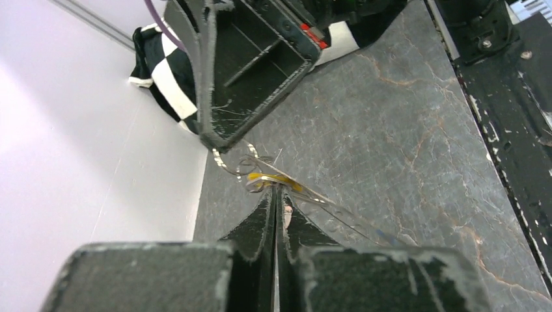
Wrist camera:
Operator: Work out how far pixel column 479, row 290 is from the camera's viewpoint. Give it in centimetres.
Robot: It's 3.2 cm away.
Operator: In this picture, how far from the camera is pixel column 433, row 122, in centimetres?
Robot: Roughly 42.8 cm.
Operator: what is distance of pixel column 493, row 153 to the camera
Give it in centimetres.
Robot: That's 35.6 cm.
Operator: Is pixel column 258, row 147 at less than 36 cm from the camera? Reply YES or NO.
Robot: NO
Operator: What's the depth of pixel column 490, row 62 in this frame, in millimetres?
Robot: Maybe 403 mm.
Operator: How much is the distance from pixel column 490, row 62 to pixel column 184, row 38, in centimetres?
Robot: Estimated: 43.1 cm.
